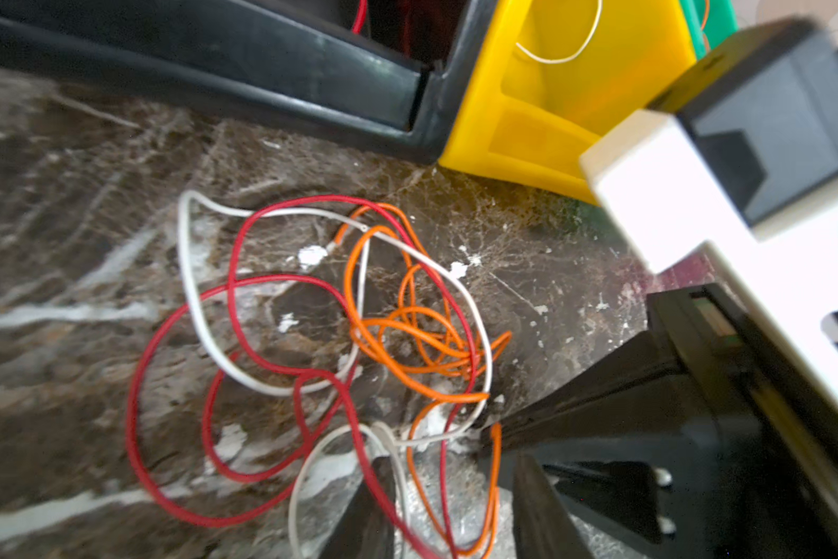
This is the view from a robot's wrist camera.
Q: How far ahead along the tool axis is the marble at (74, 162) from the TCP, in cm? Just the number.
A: 3
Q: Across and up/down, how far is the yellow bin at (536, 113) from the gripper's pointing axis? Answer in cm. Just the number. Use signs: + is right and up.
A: (3, 8)
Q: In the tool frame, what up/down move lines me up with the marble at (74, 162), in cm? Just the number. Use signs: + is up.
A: 7
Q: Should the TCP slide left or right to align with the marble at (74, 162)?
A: left
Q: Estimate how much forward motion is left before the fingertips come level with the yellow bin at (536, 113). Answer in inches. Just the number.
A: 4
